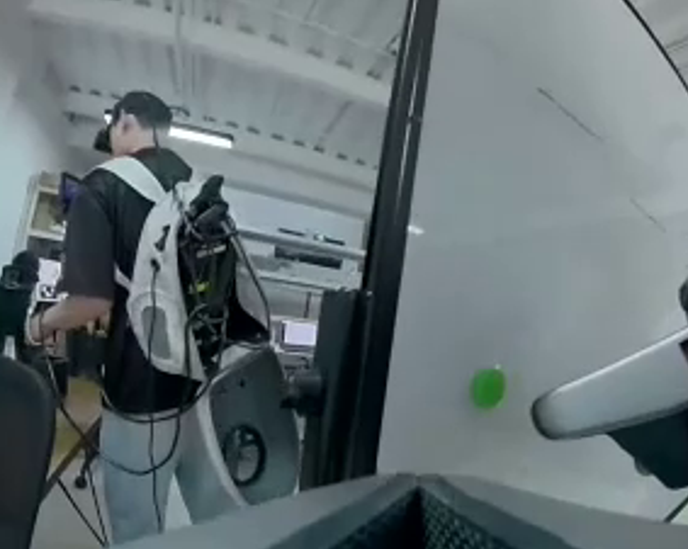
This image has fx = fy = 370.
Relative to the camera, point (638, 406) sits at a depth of 0.12 m.
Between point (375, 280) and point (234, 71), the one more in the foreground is point (375, 280).
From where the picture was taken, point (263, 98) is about 3.48 m away.
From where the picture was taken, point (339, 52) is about 2.65 m away.
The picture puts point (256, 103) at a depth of 3.58 m.
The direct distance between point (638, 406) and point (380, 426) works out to 0.14 m.
